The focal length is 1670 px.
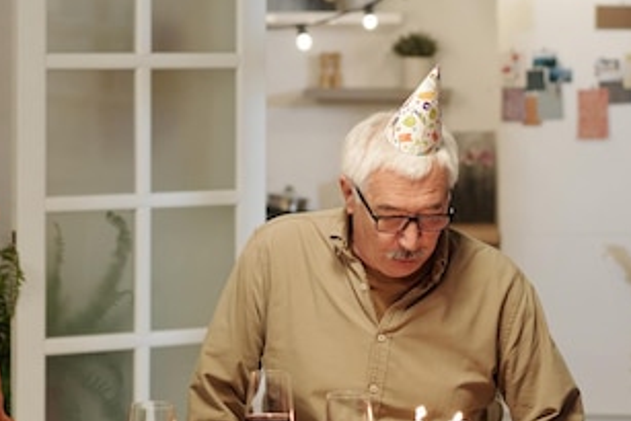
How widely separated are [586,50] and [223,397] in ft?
14.0

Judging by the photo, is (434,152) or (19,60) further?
(19,60)

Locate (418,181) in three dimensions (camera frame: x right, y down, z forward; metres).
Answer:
(0.19, -0.05, 3.17)

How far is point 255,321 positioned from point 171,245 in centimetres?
136

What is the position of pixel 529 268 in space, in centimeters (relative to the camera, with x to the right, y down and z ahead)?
(94, 25, 736)

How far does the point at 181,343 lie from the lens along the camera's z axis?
4.67m

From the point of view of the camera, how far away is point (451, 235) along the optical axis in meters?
3.36

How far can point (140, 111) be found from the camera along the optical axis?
4.61 metres

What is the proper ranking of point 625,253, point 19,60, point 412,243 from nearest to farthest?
point 412,243, point 19,60, point 625,253

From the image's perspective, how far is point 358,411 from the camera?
7.67 ft

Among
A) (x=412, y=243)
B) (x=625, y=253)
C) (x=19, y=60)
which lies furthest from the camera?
(x=625, y=253)

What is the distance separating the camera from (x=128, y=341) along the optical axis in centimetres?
461

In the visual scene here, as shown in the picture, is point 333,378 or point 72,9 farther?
point 72,9

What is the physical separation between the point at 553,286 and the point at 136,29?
129 inches

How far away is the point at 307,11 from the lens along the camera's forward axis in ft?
25.6

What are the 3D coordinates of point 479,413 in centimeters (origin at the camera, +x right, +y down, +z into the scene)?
(32, 40, 327)

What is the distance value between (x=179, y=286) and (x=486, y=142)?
3.21 meters

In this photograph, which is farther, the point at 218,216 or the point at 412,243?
the point at 218,216

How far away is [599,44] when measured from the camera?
721 cm

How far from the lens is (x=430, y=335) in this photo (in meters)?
3.23

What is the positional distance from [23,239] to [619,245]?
3544 millimetres

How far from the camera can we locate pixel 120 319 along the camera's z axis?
15.2 feet

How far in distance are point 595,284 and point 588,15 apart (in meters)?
1.17
